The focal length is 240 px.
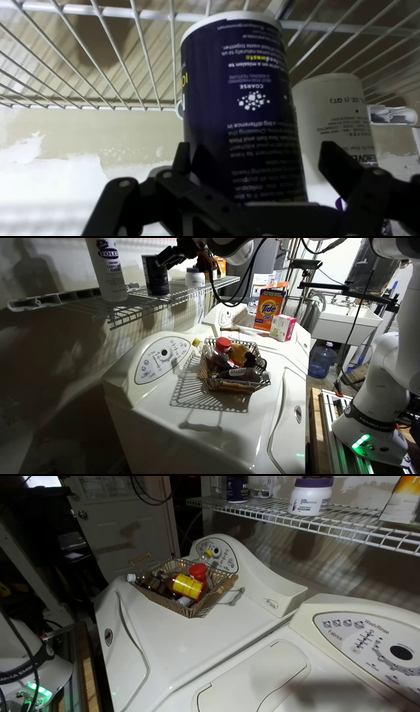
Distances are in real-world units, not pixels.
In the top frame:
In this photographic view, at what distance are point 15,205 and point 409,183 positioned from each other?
0.482 m

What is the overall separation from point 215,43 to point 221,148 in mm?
68

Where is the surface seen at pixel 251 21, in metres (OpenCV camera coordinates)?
(0.027, -0.064, 0.157)

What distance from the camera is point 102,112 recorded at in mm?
425

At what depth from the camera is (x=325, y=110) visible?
0.844 ft

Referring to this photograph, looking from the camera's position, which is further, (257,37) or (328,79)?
(328,79)

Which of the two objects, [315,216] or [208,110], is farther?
[208,110]

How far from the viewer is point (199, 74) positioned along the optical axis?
156mm

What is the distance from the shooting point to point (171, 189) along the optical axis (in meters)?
0.102

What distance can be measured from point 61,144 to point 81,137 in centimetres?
3.2

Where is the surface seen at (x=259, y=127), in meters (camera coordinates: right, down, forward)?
(0.028, 0.005, 0.139)

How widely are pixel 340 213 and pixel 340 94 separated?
0.201 m

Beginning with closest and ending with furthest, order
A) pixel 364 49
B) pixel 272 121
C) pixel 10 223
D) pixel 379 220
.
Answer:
pixel 379 220
pixel 272 121
pixel 364 49
pixel 10 223

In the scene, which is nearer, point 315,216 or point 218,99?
point 315,216

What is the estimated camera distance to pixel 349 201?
8.6 cm

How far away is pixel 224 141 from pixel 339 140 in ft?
0.535

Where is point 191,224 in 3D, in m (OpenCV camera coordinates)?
(-0.008, 0.042, 0.097)

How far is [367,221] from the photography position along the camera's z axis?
0.075 m

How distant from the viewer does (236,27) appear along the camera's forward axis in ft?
0.506

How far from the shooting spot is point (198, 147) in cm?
14.8

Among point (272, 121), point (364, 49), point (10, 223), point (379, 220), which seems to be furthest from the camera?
point (10, 223)

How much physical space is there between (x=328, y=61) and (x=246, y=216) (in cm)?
23.0

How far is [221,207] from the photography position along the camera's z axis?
84mm
